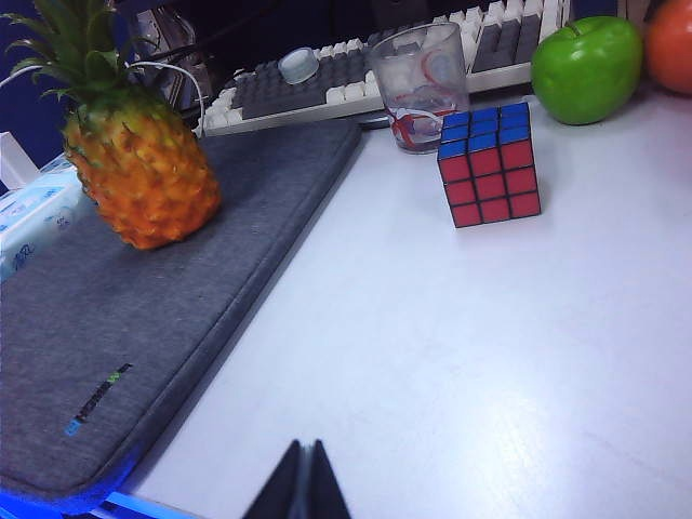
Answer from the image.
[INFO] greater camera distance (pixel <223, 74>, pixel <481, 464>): Pixel <223, 74>.
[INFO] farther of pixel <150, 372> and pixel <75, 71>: Pixel <75, 71>.
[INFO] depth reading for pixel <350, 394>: 26.8 cm.
